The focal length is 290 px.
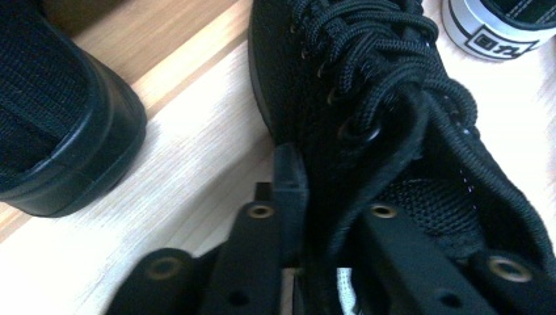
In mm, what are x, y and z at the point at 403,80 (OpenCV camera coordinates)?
(37, -23, 83)

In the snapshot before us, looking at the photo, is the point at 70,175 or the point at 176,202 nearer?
the point at 70,175

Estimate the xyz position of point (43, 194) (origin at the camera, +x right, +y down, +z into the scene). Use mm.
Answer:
(-106, 17, 128)

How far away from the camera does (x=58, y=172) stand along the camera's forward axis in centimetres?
12.3

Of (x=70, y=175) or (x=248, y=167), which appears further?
(x=248, y=167)

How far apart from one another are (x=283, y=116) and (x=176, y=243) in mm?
96

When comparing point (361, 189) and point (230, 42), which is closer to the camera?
point (361, 189)

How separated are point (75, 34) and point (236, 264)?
0.710 ft

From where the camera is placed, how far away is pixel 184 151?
17.4cm

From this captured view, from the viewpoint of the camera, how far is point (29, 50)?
104 mm

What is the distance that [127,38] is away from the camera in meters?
0.192

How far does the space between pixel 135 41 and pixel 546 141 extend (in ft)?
0.886

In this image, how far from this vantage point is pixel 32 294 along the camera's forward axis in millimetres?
155

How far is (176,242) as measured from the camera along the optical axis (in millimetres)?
161

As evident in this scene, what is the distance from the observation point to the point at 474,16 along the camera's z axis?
169 millimetres

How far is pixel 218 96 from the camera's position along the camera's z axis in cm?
18.3

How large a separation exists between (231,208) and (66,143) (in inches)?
3.35
